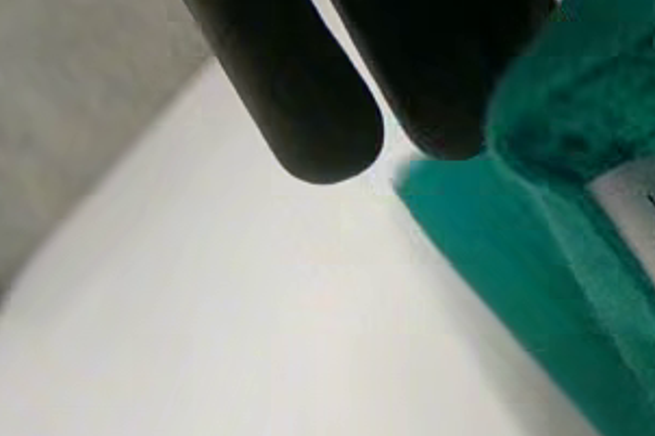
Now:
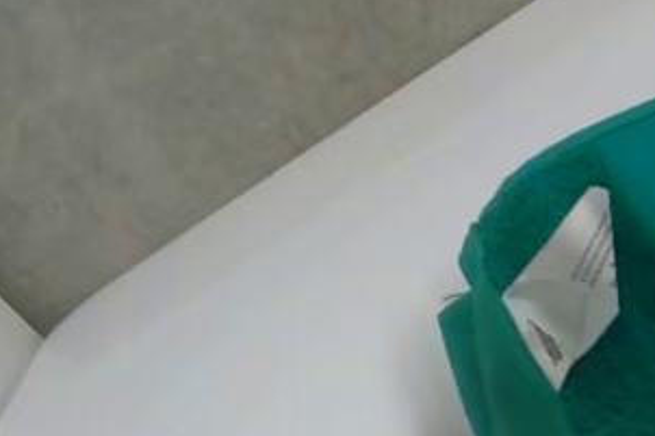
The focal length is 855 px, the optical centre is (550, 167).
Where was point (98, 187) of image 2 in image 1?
[2, 151]
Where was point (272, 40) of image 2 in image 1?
out of view
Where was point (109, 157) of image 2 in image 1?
[4, 118]
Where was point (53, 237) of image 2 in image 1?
out of view
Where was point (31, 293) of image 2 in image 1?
out of view
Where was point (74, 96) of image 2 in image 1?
out of view
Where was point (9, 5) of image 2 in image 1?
out of view
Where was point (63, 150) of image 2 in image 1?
out of view
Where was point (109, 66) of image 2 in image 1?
out of view
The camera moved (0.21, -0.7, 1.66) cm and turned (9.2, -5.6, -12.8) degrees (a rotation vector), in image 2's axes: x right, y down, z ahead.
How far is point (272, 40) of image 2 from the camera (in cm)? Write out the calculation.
Same point in image 1: out of view, so can't triangulate
Depth ≈ 61.7 cm
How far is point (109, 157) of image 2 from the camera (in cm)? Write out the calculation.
Same point in image 1: (4, 118)
Lens distortion: too large to triangulate
Depth ≈ 60.8 cm
